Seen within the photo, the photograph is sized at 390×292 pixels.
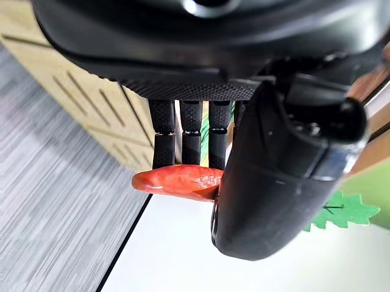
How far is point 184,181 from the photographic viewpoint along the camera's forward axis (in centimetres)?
12.4

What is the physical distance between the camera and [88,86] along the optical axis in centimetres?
57.6

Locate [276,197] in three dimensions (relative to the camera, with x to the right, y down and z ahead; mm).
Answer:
(22, 13, 56)

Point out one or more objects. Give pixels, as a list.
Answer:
- striped floor [54,200]

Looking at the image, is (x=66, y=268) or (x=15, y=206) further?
(x=66, y=268)

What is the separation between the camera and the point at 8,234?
0.78 meters

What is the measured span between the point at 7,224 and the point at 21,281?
0.38 meters

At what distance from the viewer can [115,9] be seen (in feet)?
0.12

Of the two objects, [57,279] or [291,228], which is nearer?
[291,228]

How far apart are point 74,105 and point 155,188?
2.698 ft

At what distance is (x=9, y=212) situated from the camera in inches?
30.07

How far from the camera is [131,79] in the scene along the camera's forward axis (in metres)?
0.06

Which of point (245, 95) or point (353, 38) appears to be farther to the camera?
point (245, 95)

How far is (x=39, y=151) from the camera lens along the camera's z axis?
81.0cm

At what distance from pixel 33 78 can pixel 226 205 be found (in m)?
0.97

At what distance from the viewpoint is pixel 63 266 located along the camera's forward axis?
1.19m

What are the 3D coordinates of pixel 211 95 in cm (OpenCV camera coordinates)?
(0.4, -3.4, 10.7)

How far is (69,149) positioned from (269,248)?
1.14 meters
